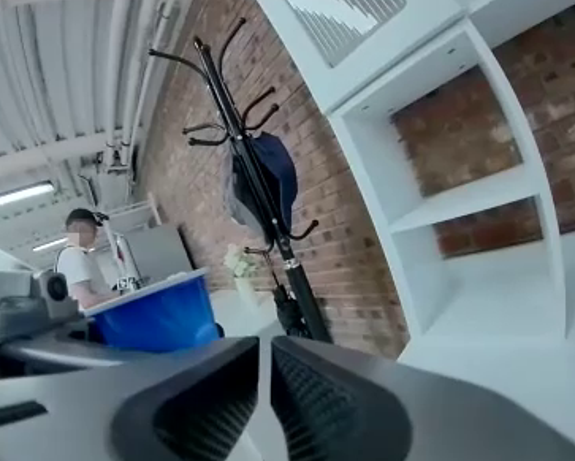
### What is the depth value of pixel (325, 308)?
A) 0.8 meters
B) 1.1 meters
B

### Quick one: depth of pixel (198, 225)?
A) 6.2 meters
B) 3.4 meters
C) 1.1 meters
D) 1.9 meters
D

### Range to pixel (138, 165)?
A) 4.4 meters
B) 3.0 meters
B

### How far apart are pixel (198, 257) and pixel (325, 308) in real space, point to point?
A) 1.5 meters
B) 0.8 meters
A

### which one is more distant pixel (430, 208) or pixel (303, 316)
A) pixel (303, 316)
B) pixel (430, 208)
A

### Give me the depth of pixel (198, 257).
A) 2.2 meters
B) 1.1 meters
A

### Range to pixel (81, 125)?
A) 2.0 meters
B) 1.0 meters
A

